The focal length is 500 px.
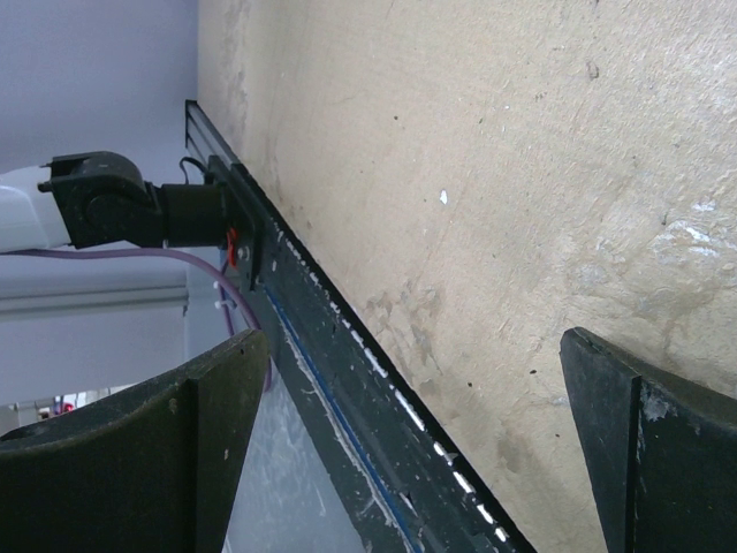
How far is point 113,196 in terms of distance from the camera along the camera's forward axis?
1.431 feet

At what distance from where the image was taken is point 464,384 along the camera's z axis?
209 millimetres

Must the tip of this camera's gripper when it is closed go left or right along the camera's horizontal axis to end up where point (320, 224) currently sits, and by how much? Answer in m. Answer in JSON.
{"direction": "left", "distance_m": 0.045}

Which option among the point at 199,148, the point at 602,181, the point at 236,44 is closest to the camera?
the point at 602,181

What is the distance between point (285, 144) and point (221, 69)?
0.751ft

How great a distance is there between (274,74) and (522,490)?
0.349 meters

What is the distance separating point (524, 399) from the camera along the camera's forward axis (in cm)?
17.6

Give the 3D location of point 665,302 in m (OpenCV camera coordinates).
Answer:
(0.080, 0.007, 0.126)

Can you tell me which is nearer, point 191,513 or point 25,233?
point 191,513

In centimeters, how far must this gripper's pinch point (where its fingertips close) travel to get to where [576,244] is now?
5.9

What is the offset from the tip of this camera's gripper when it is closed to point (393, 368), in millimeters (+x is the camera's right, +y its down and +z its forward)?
(0, 31, 115)

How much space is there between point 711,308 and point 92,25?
29.36 inches

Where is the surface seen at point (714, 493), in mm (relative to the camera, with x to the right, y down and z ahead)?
(51, 32, 68)

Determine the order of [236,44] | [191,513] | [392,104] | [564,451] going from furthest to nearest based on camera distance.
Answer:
[236,44] > [392,104] > [564,451] > [191,513]

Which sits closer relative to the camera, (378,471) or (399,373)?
(399,373)

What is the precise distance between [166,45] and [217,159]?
0.742ft

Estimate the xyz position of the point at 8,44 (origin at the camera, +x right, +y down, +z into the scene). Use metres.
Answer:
(-0.419, -0.271, 0.623)

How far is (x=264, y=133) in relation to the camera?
437mm

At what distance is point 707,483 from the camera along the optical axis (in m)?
0.070

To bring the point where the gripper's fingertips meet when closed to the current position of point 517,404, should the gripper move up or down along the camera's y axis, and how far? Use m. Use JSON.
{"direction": "down", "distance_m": 0.030}

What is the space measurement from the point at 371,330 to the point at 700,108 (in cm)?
19.9

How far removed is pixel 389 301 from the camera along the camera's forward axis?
261 mm

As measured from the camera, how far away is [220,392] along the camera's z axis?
11.8cm

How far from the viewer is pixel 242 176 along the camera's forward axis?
499 mm

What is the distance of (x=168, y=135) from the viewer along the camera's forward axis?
2.442ft

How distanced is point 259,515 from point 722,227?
1.719 feet

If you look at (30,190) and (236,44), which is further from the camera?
(236,44)
